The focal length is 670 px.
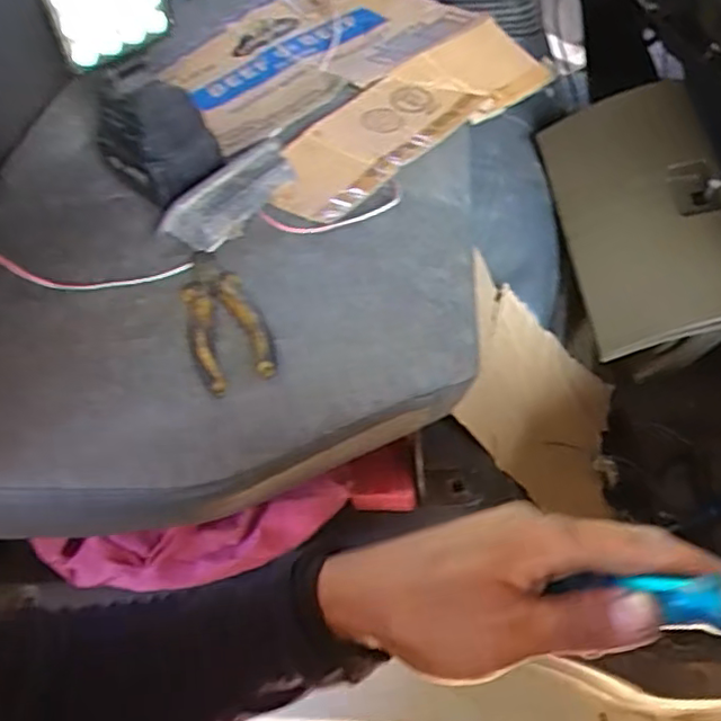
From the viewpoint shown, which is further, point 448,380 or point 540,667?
point 540,667

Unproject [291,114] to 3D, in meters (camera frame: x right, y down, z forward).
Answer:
(-0.077, -0.274, 0.749)

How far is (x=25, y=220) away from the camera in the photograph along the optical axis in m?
0.660

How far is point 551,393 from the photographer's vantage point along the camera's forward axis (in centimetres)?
83.7

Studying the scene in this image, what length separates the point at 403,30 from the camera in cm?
85.8

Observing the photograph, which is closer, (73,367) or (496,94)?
(73,367)

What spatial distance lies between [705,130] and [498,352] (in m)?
0.403

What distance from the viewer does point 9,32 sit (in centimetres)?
56.6

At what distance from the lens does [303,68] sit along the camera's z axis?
802mm

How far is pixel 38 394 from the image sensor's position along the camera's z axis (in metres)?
0.481

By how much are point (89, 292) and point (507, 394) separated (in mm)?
445

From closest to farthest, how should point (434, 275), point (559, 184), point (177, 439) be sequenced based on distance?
1. point (177, 439)
2. point (434, 275)
3. point (559, 184)

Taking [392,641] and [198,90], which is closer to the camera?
[392,641]

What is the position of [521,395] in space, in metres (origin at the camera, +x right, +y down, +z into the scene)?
(0.189, 0.042, 0.794)

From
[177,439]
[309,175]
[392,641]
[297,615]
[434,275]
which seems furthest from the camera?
[309,175]

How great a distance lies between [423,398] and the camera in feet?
1.597

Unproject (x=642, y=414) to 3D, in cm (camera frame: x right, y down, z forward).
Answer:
(38.9, 7.4, 92.8)

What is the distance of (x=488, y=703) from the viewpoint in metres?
0.572

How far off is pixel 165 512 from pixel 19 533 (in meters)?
0.105

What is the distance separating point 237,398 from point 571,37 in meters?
1.505

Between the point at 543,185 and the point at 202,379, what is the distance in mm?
624

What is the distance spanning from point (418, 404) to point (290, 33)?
609 mm

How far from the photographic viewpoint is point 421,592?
27.9 centimetres
